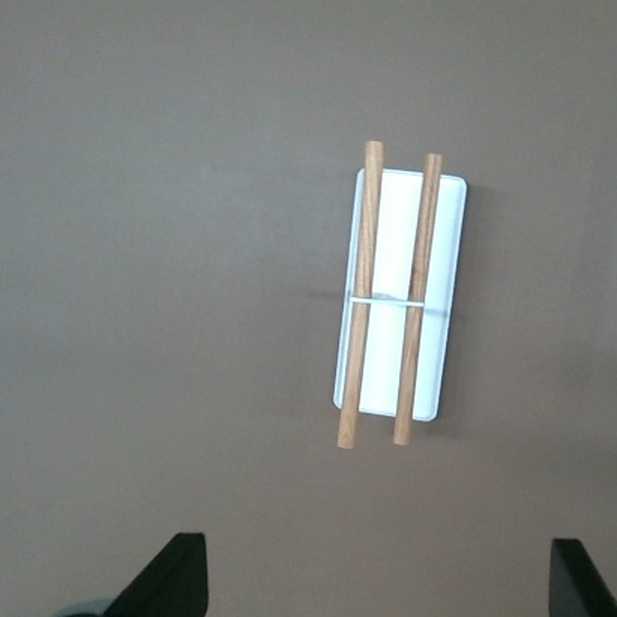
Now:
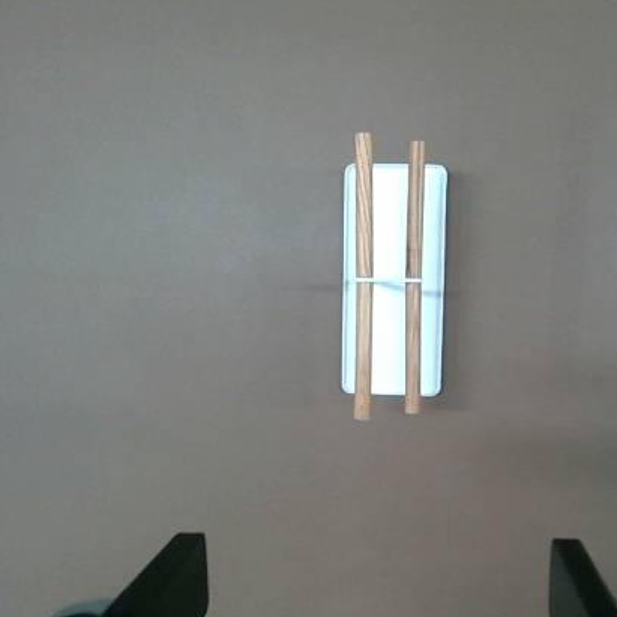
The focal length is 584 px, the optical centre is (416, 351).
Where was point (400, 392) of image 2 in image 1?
[391, 414]
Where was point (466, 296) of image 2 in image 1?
[474, 319]
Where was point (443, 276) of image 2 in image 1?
[451, 297]
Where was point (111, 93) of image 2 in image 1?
[122, 68]
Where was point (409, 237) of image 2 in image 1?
[414, 258]
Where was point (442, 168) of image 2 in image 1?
[461, 181]
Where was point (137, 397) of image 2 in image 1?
[123, 388]
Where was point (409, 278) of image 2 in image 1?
[410, 301]
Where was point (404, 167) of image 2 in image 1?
[419, 178]
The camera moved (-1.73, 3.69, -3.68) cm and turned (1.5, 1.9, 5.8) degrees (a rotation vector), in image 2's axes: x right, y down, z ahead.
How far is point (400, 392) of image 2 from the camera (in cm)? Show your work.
Same point in image 1: (391, 414)
Lens distortion: small
With the camera's turn undone = (391, 414) rotated by (-1.5, -1.9, -5.8) degrees = (379, 433)
Disparity in y = 433 - 392 = 41 px
Pixels from centre = 433 - 351 = 82 px
Depth = (focal length · move down - pixels from centre · move ahead) / disparity = (584 · 3.69 - 82 · (-3.68)) / 41 = (2154.96 - (-301.76)) / 41 = 2456.72 / 41 = 59.9 cm
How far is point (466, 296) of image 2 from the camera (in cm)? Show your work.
Same point in image 1: (474, 319)
Lens distortion: small
With the camera's turn undone = (474, 319) rotated by (-1.5, -1.9, -5.8) degrees = (452, 330)
Disparity in y = 330 - 296 = 34 px
Pixels from centre = 330 - 351 = -21 px
Depth = (focal length · move down - pixels from centre · move ahead) / disparity = (584 · 3.69 - (-21) · (-3.68)) / 34 = (2154.96 - 77.28) / 34 = 2077.68 / 34 = 61.1 cm
